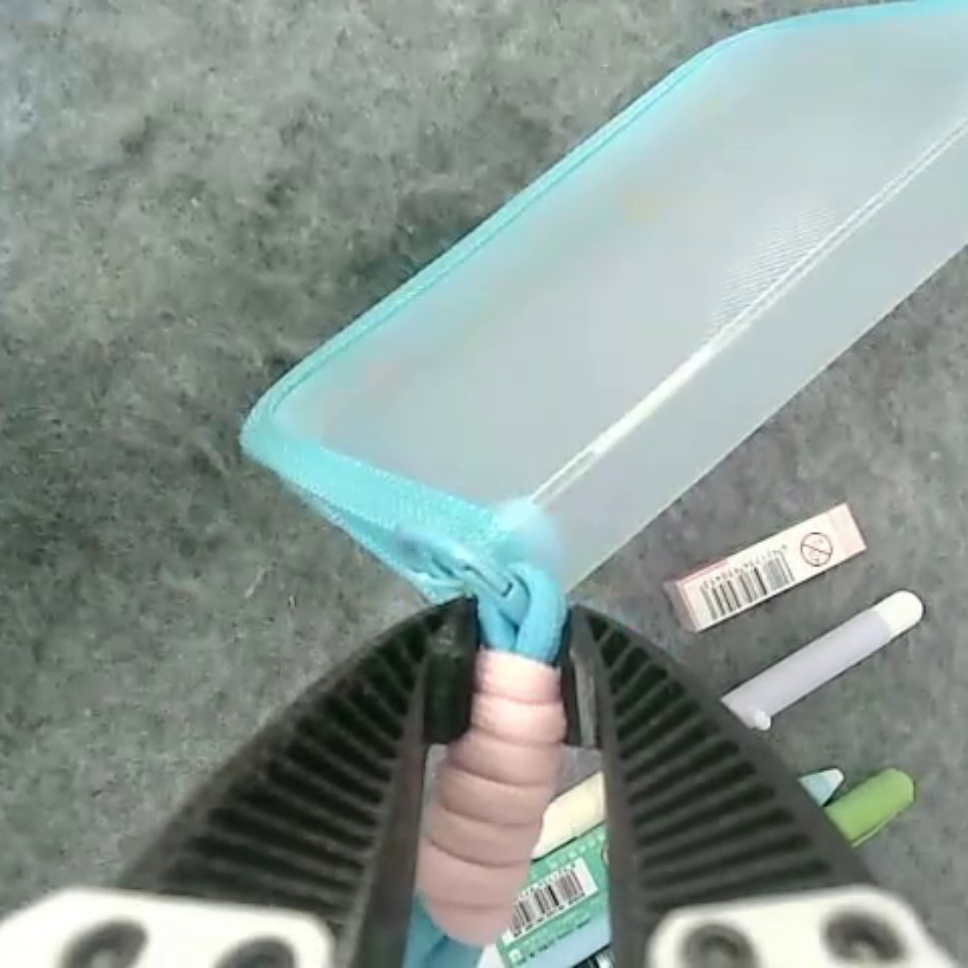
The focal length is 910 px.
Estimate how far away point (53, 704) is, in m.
0.235
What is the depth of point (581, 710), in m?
0.123
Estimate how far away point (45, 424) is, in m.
0.240
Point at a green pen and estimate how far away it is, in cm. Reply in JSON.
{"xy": [868, 803], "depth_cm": 27.5}
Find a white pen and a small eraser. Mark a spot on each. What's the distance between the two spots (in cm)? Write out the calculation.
White pen: at (823, 660), depth ≈ 27.4 cm
Small eraser: at (767, 569), depth ≈ 26.6 cm
Offset in the image plane ≈ 3.4 cm
Depth offset = 27.4 - 26.6 = 0.8 cm
Total distance = √(offset in the image plane² + depth offset²) = √(3.4² + 0.8²) = 3.5 cm
